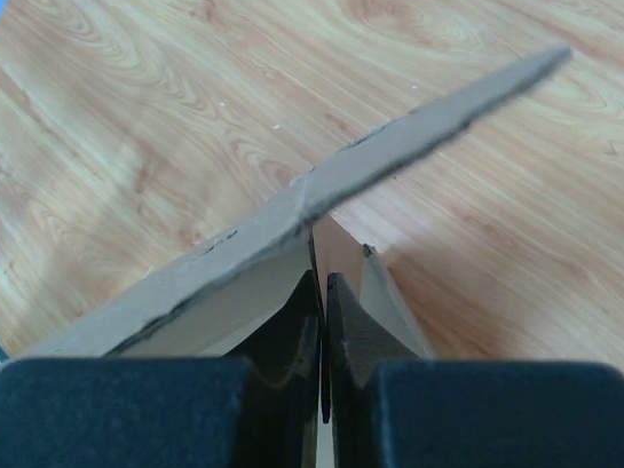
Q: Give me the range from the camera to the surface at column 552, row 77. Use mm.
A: 310 mm
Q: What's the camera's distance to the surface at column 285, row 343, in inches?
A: 3.5 in
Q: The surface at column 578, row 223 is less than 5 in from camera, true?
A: no
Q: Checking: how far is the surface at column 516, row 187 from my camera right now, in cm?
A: 32.0 cm
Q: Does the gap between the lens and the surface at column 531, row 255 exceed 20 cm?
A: yes
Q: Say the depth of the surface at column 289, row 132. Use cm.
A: 39.6 cm
